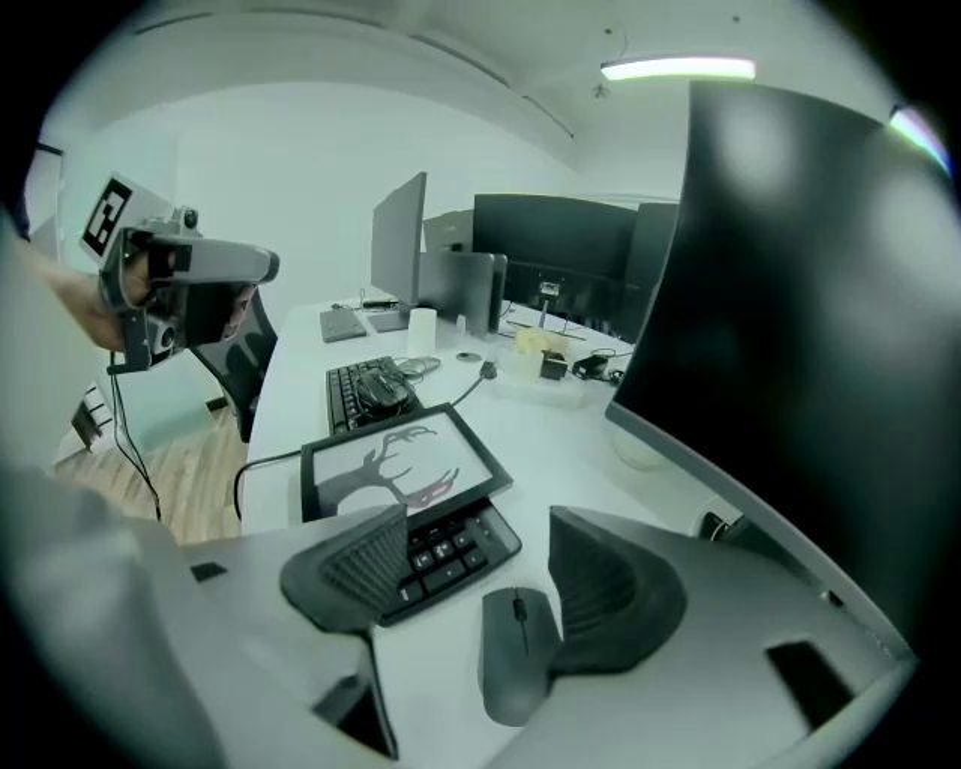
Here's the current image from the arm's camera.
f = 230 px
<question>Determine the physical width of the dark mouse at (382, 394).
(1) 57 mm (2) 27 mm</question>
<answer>(1)</answer>
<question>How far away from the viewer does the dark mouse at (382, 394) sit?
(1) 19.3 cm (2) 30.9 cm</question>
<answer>(2)</answer>
